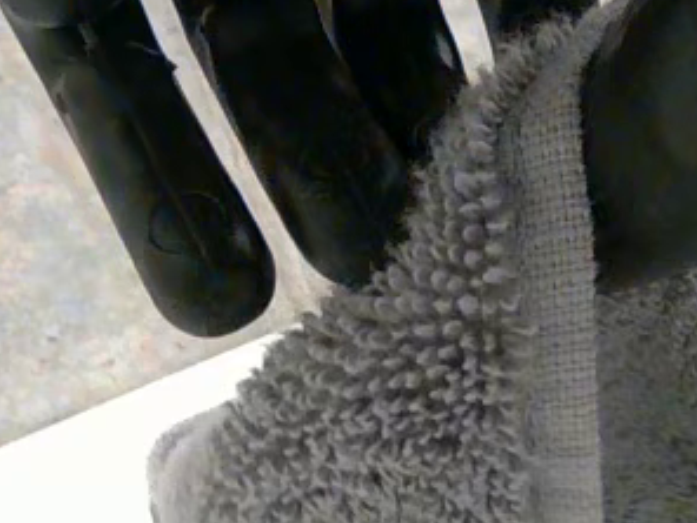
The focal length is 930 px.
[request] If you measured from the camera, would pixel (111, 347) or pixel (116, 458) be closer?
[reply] Between pixel (111, 347) and pixel (116, 458), the one closer to the camera is pixel (116, 458).
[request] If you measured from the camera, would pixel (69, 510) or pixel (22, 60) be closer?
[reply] Between pixel (69, 510) and pixel (22, 60), the one closer to the camera is pixel (69, 510).
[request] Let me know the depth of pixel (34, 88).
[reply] The estimated depth of pixel (34, 88) from the camera is 58.3 cm.
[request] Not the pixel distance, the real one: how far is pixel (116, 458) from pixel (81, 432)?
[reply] A straight line from pixel (116, 458) to pixel (81, 432) would be 6.6 cm long.
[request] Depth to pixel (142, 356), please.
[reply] As far as I can tell, pixel (142, 356) is 61.3 cm from the camera.
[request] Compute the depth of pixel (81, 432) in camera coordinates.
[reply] From the lens, pixel (81, 432) is about 56.5 cm away.
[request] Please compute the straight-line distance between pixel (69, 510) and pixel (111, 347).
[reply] The real-world distance between pixel (69, 510) and pixel (111, 347) is approximately 16.1 cm.
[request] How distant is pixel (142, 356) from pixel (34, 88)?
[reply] The real-world distance between pixel (34, 88) and pixel (142, 356) is approximately 17.5 cm.
